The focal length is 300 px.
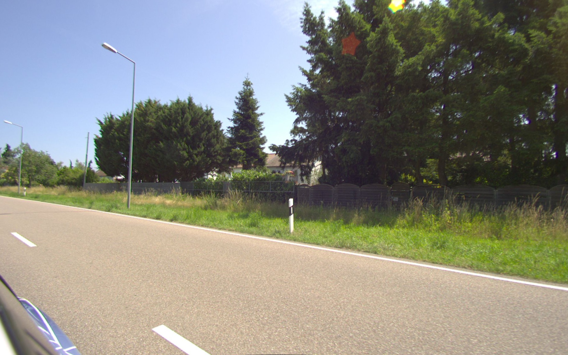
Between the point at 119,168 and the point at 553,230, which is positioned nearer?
the point at 553,230

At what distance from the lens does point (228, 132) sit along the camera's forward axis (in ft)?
101

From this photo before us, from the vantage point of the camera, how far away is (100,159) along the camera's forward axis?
37650mm

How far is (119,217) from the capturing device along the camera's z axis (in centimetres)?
1377

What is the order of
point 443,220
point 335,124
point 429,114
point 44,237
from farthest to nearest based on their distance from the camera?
point 335,124 > point 429,114 > point 443,220 > point 44,237

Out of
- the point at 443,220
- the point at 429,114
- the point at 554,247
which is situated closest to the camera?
the point at 554,247

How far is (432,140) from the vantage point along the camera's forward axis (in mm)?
12729

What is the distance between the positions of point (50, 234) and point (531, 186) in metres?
18.5

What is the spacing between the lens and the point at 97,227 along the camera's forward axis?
10.2 metres

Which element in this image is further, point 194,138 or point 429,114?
point 194,138

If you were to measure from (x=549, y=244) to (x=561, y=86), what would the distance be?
282 inches

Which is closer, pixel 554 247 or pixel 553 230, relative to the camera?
pixel 554 247

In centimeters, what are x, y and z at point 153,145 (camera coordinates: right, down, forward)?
(-1268, -298, 2969)

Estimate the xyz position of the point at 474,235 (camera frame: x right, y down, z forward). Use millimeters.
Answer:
(5325, 1584, 8080)

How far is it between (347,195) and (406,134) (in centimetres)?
690

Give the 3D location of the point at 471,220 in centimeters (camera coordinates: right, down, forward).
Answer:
(559, 125, 861)

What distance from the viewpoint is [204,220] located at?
11.9 m

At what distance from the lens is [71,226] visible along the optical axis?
10653 millimetres

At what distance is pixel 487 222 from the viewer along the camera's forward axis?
838 cm

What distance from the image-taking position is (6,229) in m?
9.81

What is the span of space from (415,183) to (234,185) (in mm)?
14827

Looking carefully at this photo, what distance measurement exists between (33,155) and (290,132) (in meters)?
71.7

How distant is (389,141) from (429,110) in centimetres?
197
